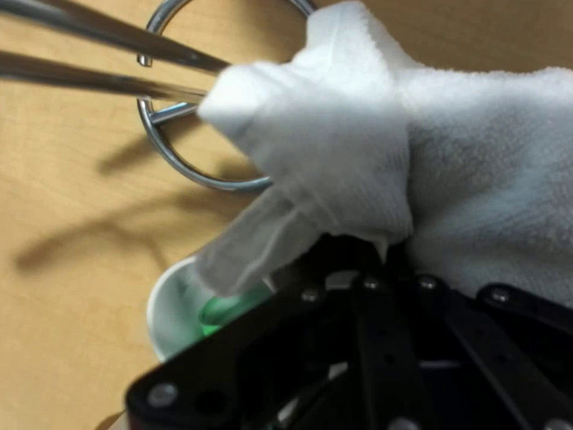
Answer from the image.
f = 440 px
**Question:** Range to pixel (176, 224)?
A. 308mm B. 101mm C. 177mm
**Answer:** A

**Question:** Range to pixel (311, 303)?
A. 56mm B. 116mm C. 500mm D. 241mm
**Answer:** B

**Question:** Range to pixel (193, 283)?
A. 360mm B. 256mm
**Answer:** B

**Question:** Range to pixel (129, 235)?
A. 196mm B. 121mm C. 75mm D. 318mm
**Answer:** D

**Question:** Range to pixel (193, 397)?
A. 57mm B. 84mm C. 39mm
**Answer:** B

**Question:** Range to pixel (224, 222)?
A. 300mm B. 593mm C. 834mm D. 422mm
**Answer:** A

